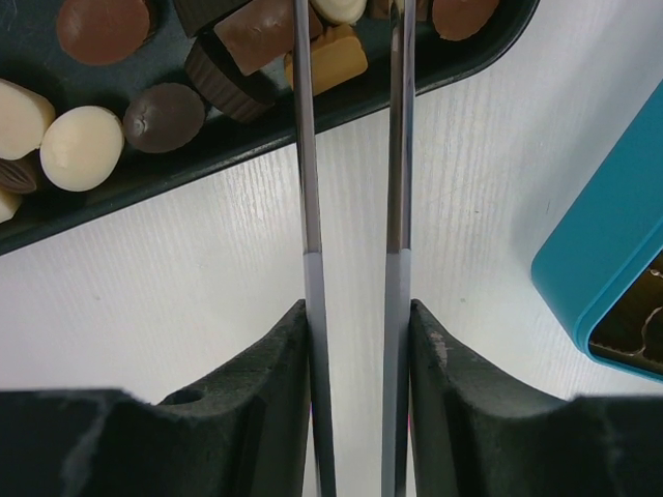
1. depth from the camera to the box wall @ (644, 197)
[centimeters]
I'd estimate 18.5 centimeters.
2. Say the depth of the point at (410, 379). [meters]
Approximately 0.124 meters.
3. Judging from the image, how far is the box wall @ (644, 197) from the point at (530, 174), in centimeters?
I get 5.2 centimeters.
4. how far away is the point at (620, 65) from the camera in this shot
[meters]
Looks like 0.192 meters.
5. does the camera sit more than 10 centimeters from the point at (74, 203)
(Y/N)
Y.
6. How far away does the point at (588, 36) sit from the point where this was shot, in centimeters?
It's about 18.6 centimeters away.
